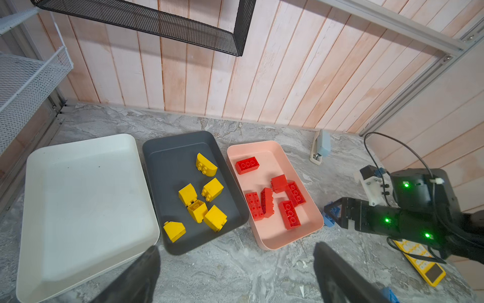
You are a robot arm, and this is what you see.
> How far apart are the jaw tips and the pink tray at (273,236)? I need it in cm.
35.3 centimetres
> Which direction, left or right, aligns the end effector with the white tray at (89,224)?
left
> What's the left-right separation from the fingertips to the dark grey tray at (170,153)? I need it in cm.
left by 17.9 centimetres
> Tell me whether the yellow brick at (212,188) sits left of the fingers.
yes
> How far forward until the jaws are level with the dark grey tray at (170,153)? I need it in cm.
36.4 centimetres
> In the direction the gripper is pointing, how far off is the white tray at (89,224)? I need it in cm.
18.0 centimetres
